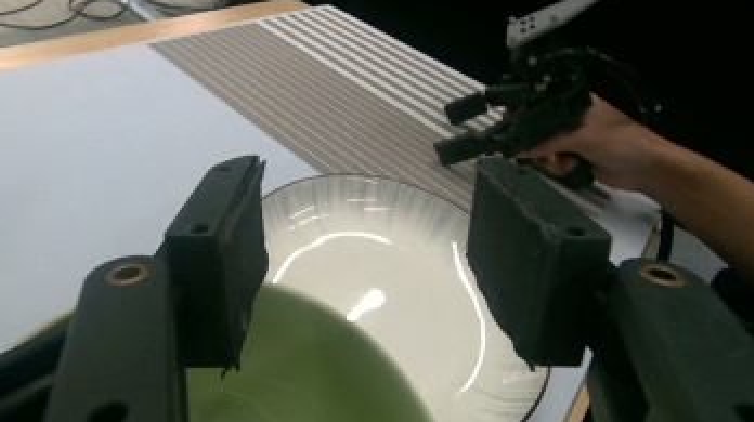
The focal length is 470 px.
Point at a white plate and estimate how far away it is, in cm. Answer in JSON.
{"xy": [388, 275], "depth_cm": 30.7}
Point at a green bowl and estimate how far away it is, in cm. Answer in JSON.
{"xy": [313, 401], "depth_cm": 15.5}
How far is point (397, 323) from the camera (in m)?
0.281
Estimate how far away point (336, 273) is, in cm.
29.8
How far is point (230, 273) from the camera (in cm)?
8.1
